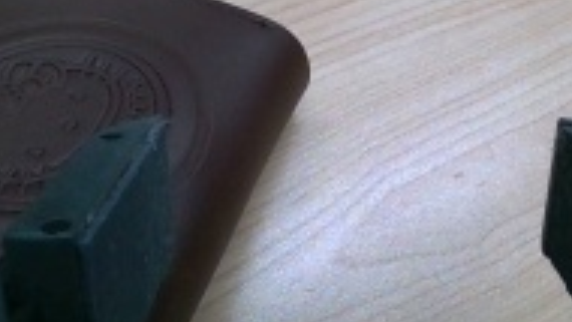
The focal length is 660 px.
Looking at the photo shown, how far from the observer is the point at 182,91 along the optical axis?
14.0 cm

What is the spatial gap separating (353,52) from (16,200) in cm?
10.9

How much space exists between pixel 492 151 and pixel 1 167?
0.121 metres

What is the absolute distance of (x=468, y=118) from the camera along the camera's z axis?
18.2cm

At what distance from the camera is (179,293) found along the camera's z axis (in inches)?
4.30

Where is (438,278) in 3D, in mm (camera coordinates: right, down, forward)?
(35, 27, 151)

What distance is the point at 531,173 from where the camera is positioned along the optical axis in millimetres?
172

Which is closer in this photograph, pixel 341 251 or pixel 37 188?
pixel 37 188

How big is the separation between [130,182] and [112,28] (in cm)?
8.0

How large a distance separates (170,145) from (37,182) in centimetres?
2.5

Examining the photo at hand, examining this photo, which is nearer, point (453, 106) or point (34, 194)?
point (34, 194)

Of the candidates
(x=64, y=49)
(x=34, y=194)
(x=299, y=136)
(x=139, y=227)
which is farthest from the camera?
(x=299, y=136)

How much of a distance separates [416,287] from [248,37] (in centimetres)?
7.0

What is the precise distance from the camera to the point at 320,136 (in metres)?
0.174

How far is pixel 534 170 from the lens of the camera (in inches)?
6.80

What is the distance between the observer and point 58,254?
0.068m

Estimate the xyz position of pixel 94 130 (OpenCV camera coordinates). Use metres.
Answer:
(-0.038, -0.006, 0.131)

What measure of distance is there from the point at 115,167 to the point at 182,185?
1.70 inches

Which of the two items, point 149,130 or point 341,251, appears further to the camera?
point 341,251

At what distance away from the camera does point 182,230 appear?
0.121m

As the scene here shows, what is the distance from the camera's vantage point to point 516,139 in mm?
178

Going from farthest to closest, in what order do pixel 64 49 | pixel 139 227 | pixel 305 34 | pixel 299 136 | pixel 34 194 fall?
1. pixel 305 34
2. pixel 299 136
3. pixel 64 49
4. pixel 34 194
5. pixel 139 227

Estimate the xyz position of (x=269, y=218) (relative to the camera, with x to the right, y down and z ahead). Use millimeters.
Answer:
(-4, 14, 158)
